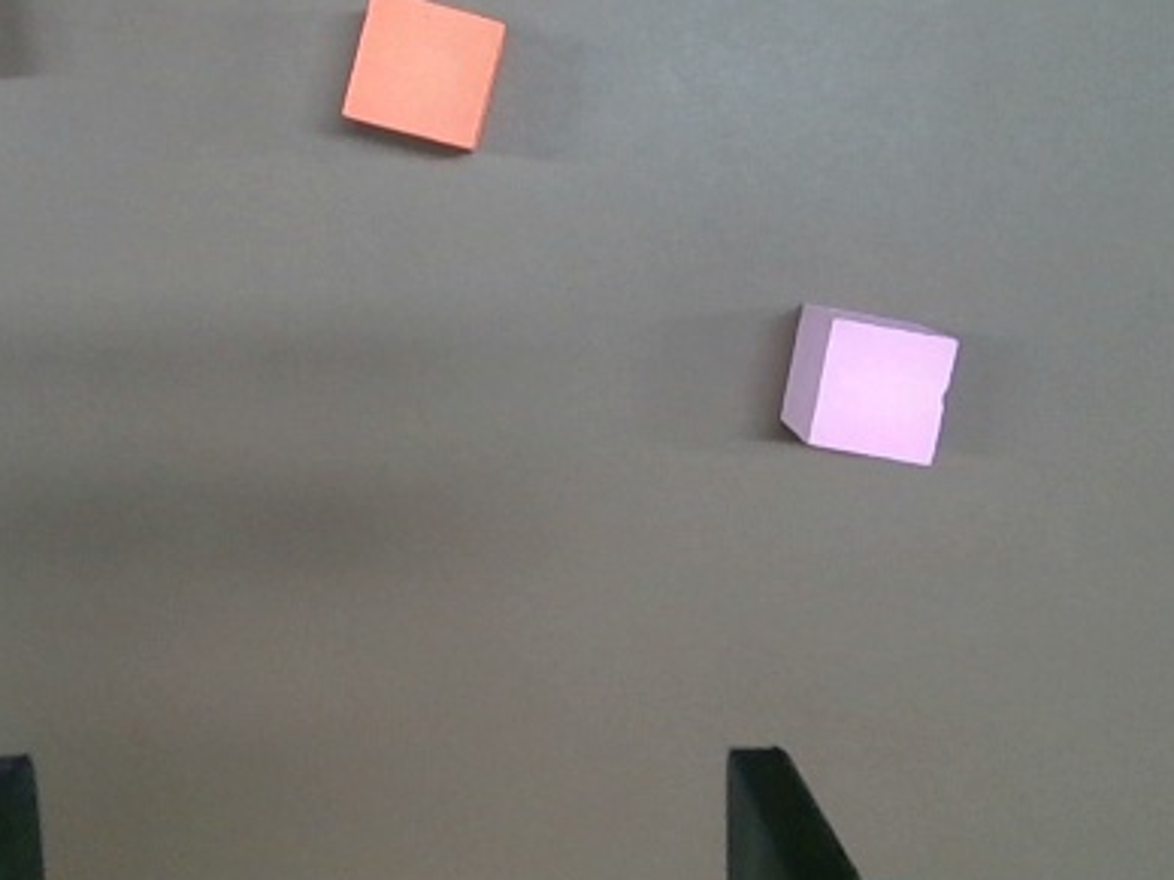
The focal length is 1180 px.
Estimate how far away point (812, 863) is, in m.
0.12
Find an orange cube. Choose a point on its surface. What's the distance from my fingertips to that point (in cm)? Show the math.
Where the fingertips would meet: at (387, 766), depth ≈ 16.4 cm
Orange cube: at (428, 55), depth ≈ 53.1 cm
Ahead = object depth - fingertip depth = 53.1 - 16.4 = 36.7 cm
Right of the fingertips ≈ -0.6 cm
Down from the fingertips ≈ -18.9 cm
Distance = √(ahead² + right² + down²) = √(36.7² + (-0.6)² + (-18.9)²) = 41.3 cm
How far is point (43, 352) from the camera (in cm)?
61.6
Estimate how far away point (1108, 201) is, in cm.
58.7
